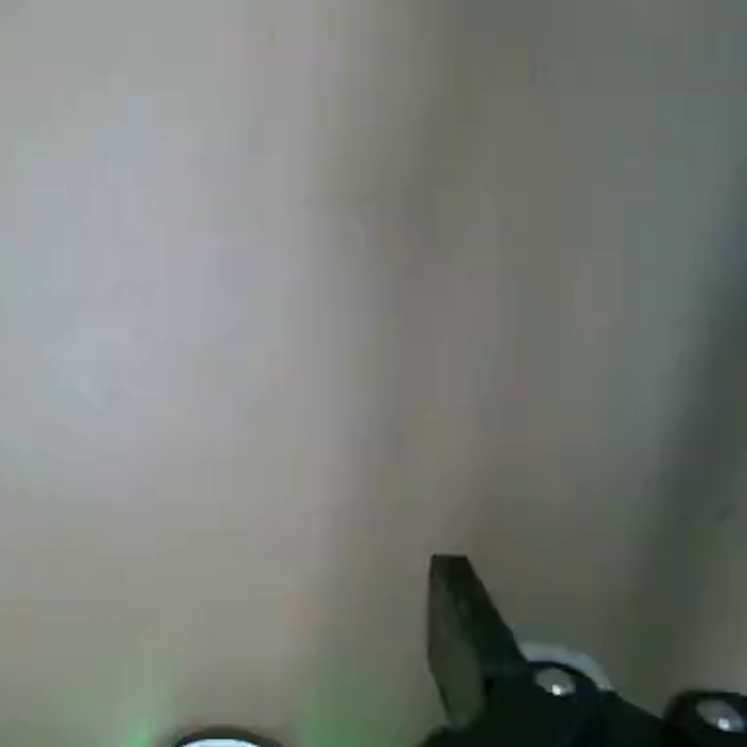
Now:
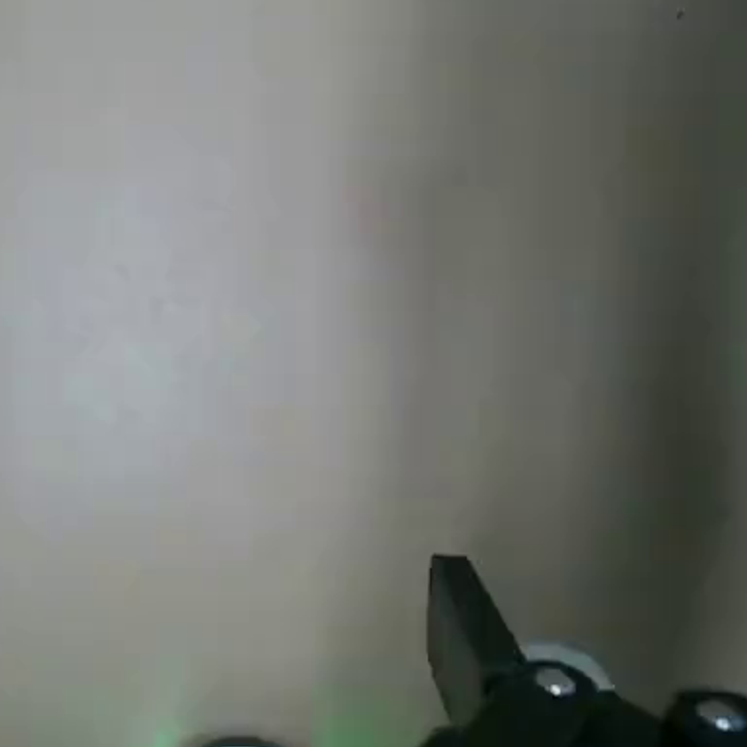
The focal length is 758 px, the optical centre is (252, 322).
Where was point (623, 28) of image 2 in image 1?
[652, 11]
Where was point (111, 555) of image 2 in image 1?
[97, 544]
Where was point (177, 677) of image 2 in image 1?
[162, 669]
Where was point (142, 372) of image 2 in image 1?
[134, 357]
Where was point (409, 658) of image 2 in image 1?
[399, 654]
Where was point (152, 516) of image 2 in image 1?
[140, 505]
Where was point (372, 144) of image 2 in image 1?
[383, 126]
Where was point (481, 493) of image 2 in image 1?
[480, 490]
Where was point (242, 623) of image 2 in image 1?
[230, 616]
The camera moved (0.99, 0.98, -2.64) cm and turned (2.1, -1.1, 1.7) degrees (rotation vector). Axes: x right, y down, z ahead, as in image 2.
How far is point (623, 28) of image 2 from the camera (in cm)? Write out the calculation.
Match in image 1: (652, 11)
Lens distortion: small
Corrected for the turn = (652, 11) rotated by (-2.1, 1.1, -1.7) degrees = (656, 28)
Shift in x = 656 - 623 = 33 px
Pixels from centre = 656 - 252 = 404 px
Depth = (focal length * move right - pixels from centre * move ahead) / shift = (758 * 0.99 - 404 * (-2.64)) / 33 = (750.42 - (-1066.56)) / 33 = 1816.98 / 33 = 55.1 cm
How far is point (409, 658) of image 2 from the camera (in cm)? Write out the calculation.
Match in image 1: (399, 654)
Lens distortion: small
Corrected for the turn = (399, 654) rotated by (-2.1, 1.1, -1.7) degrees = (427, 684)
Shift in y = 684 - 658 = 26 px
Pixels from centre = 684 - 322 = 362 px
Depth = (focal length * move down - pixels from centre * move ahead) / shift = (758 * 0.98 - 362 * (-2.64)) / 26 = (742.84 - (-955.68)) / 26 = 1698.52 / 26 = 65.3 cm
